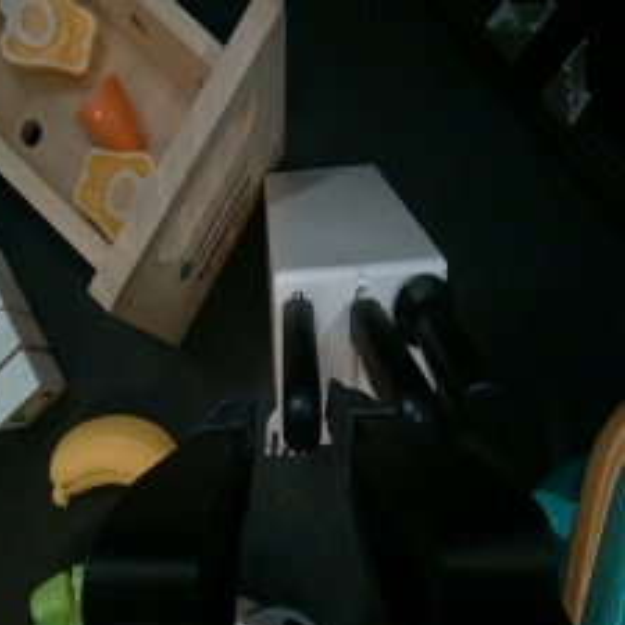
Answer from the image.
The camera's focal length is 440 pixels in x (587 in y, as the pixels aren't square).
What's the distance from my viewpoint to the crate? Roughly is fine. Tell me briefly.
I'd say 12 inches.
Can u tell how long the cleaver handle is
Roughly is fine. Tell me briefly.
Around 2 inches, longest side.
The crate at (154, 126) is how far from the cleaver handle at (298, 356)? Roughly is fine. Tell me briefly.
The distance is about 9 inches.
